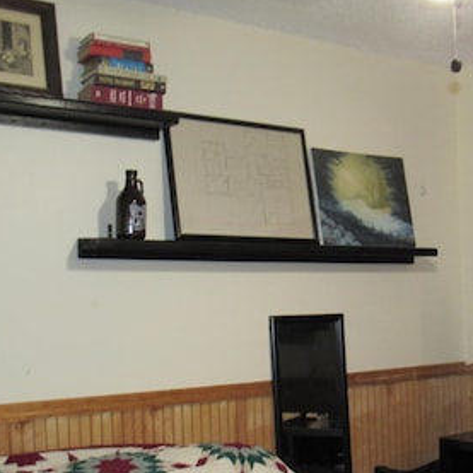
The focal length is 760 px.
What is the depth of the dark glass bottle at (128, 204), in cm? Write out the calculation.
Opposite edges: (132, 169), (130, 239)
Physical size ≈ 24.8 cm
Apparent size = √((132 - 130)² + (239 - 169)²) = 70 px
Distance from the camera = focal length · physical size / apparent size = 760 · 24.8 / 70 = 269.3 cm
